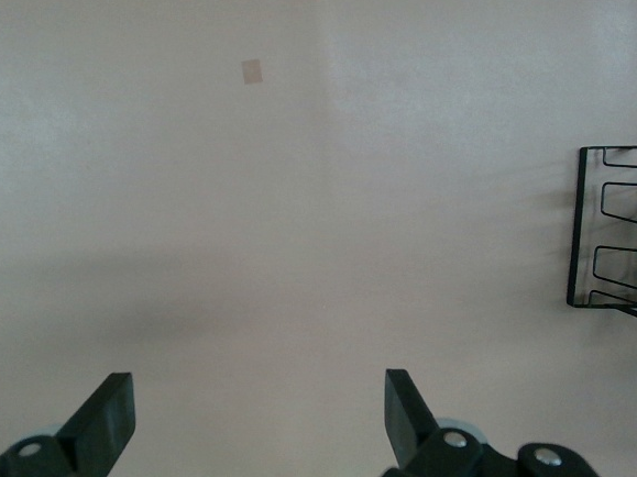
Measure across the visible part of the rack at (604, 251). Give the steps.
Physical span ≈ 22.8 cm
Edges: (601, 146), (601, 308)
Apparent span = 308 - 146 = 162 px
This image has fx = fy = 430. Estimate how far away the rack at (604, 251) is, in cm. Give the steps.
Depth = focal length × physical span / apparent span = 430 × 22.8 / 162 = 60.5 cm
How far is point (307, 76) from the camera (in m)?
0.559
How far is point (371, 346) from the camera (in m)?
0.606
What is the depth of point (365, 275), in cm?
59.3
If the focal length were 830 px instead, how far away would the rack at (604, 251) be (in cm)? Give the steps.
Depth = focal length × physical span / apparent span = 830 × 22.8 / 162 = 116.8 cm
